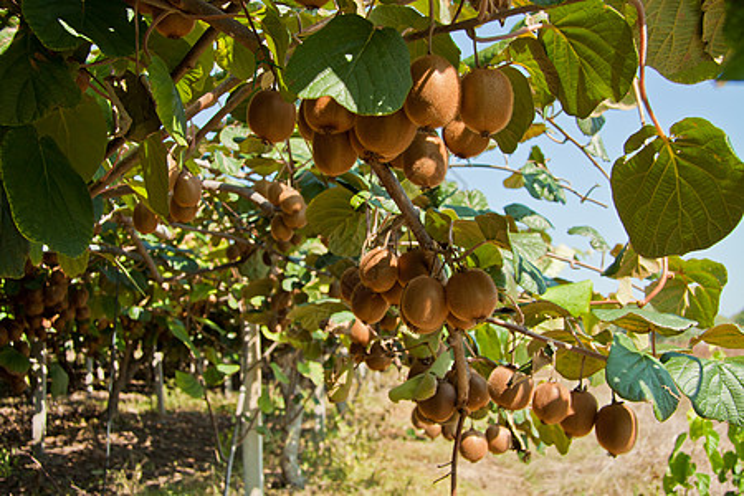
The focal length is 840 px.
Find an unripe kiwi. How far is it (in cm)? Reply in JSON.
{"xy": [432, 91], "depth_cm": 75.2}
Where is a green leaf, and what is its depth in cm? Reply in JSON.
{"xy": [352, 66], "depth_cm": 71.3}
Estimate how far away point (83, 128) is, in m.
0.950
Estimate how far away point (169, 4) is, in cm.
82.6
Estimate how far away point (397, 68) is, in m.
0.717
